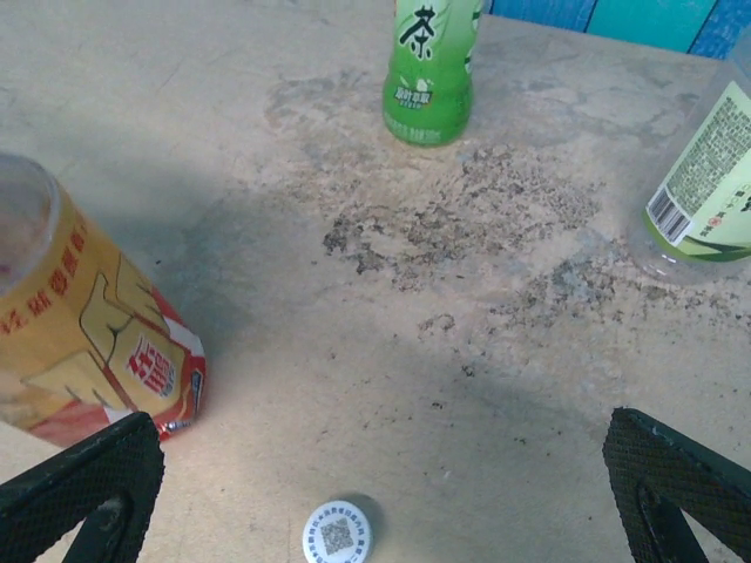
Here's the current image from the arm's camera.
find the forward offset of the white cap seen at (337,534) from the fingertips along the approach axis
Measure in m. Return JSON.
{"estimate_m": 0.053}
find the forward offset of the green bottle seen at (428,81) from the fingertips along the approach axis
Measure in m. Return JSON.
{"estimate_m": 0.256}
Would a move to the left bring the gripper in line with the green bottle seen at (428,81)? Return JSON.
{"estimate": false}
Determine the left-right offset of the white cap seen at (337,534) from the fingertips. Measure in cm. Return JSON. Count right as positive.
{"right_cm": -1.9}
